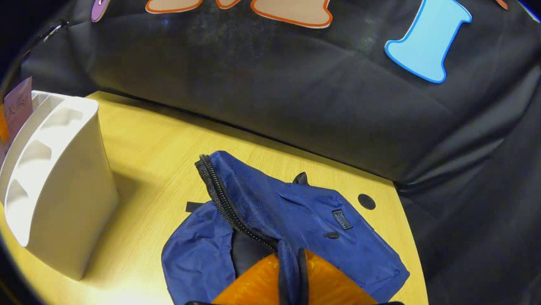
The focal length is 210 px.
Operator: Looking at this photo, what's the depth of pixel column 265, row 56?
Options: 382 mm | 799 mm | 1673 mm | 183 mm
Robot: 382 mm
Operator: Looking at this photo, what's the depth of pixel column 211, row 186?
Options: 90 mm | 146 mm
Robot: 146 mm
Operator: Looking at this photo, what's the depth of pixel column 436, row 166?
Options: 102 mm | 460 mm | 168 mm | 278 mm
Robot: 460 mm
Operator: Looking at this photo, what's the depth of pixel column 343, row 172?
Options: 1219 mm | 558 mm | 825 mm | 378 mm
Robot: 558 mm
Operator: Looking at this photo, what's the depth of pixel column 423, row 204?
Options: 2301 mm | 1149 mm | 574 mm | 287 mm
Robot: 574 mm
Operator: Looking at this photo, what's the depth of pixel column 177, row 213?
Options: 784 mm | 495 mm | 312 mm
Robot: 312 mm
